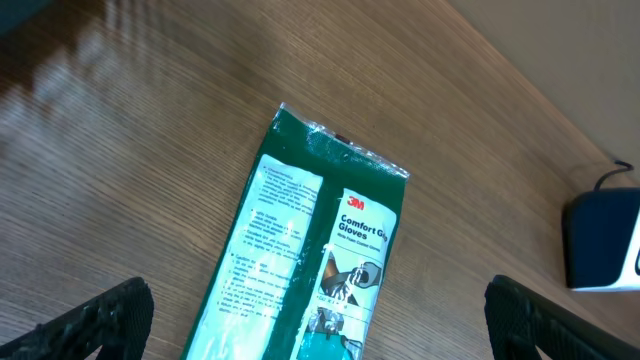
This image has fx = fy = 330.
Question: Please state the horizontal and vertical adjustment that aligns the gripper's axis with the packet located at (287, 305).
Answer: In the gripper's frame, pointing the fingers straight at the packet located at (287, 305) calls for a shift of 2.3 centimetres left and 10.8 centimetres down.

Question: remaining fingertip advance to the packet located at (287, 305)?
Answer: The fingertips would draw even with the packet located at (287, 305) after a forward move of 9.7 centimetres.

